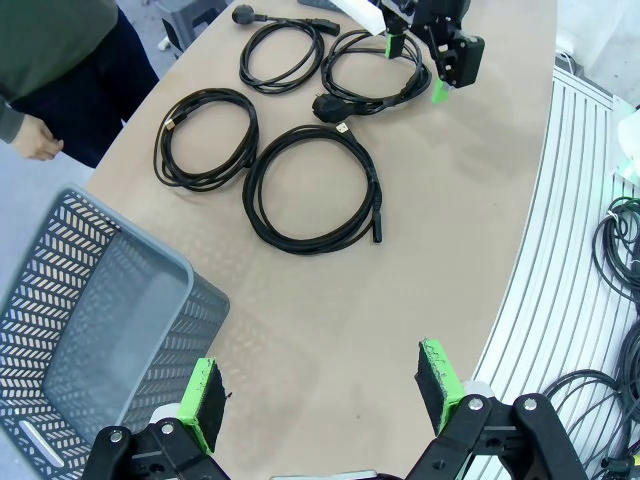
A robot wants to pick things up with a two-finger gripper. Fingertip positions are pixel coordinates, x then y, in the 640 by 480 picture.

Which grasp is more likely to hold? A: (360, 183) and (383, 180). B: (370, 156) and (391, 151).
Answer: A

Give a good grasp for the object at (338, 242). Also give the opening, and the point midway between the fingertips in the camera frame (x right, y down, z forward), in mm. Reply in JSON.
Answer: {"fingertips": [[238, 205], [271, 197]], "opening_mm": 43, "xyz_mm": [-79, -53, 436]}

